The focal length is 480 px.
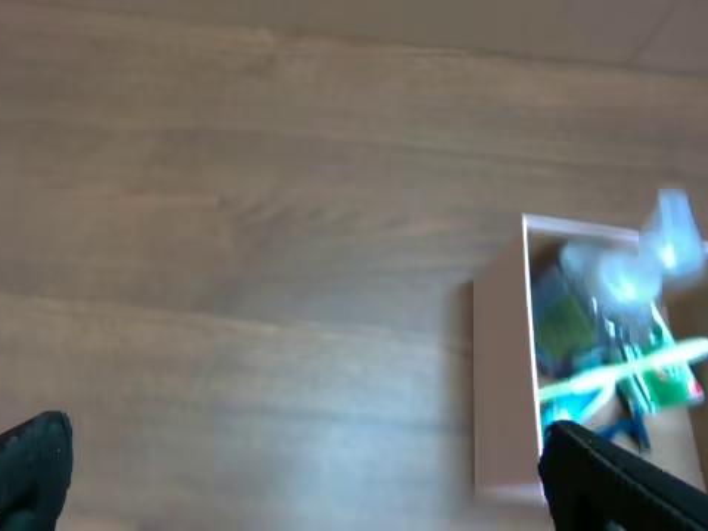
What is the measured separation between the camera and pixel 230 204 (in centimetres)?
45.8

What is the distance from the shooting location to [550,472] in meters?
0.096

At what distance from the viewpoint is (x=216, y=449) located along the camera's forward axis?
0.356m

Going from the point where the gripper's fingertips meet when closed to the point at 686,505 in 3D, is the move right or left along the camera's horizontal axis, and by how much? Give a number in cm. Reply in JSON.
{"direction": "right", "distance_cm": 5.3}

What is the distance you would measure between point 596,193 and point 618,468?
1.666 ft

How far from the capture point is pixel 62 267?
40.3 centimetres

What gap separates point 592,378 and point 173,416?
0.332 meters

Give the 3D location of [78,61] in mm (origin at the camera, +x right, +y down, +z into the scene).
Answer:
(-314, -233, 516)

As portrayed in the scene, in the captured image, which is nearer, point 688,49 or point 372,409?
point 372,409

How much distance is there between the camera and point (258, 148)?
1.620 ft

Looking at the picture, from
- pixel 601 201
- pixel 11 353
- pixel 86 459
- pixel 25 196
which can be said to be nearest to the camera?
pixel 86 459

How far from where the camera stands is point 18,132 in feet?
1.516

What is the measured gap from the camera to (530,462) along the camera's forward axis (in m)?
0.297

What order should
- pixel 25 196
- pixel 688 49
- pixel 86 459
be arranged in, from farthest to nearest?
pixel 688 49, pixel 25 196, pixel 86 459

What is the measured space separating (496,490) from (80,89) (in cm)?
55.3

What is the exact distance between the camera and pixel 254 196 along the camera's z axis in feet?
1.526

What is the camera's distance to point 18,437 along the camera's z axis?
2.91 inches

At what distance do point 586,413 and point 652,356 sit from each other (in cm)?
7.1

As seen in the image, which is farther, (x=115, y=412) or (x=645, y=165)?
(x=645, y=165)

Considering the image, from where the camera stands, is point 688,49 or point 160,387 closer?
point 160,387

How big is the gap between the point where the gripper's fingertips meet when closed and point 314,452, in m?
0.294

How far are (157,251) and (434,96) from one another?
354 mm

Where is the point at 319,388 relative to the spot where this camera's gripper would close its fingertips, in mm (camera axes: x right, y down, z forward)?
(-19, 66, 295)

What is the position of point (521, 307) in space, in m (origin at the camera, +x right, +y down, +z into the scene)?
(0.114, 0.029, 0.340)

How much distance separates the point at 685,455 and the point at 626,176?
284mm

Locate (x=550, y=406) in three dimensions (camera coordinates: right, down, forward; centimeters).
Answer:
(15.5, 11.2, 39.3)

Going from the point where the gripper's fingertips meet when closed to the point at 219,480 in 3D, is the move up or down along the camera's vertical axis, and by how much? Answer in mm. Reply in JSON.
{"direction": "down", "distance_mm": 126}
